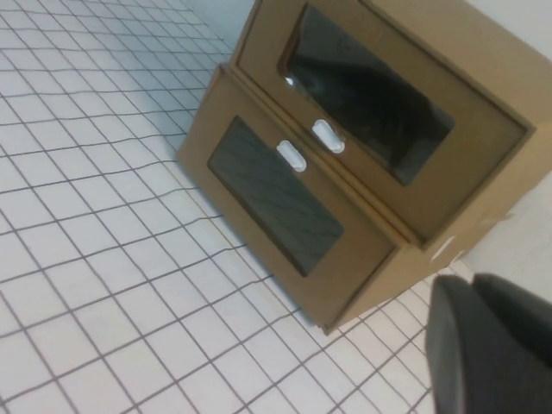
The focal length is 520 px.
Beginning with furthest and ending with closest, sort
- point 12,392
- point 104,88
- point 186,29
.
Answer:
point 186,29 > point 104,88 > point 12,392

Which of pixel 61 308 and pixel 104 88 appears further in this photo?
pixel 104 88

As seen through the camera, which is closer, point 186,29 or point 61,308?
point 61,308

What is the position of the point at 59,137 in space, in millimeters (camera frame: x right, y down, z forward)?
(-227, -82, 568)

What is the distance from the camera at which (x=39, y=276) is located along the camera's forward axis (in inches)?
17.06

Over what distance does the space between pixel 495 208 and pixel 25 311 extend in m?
0.451

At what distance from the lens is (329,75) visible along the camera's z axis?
1.555 ft

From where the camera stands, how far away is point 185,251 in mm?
526

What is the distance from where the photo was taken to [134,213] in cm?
53.4

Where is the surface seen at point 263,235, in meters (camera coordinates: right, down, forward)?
(-0.006, 0.024, 0.550)

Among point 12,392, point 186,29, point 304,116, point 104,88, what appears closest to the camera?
point 12,392

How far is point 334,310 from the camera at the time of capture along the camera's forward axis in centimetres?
51.3

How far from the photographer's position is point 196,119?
23.03 inches

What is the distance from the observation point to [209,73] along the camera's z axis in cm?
83.4

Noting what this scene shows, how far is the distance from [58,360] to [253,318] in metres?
0.179

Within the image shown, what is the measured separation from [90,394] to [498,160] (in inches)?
13.65

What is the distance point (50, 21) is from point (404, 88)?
0.542m

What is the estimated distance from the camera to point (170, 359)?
1.408 ft

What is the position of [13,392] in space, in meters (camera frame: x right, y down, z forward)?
(-0.174, 0.123, 0.358)

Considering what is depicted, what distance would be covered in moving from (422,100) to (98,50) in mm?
497

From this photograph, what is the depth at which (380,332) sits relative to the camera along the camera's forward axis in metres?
0.564

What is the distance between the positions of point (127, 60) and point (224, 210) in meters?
0.312
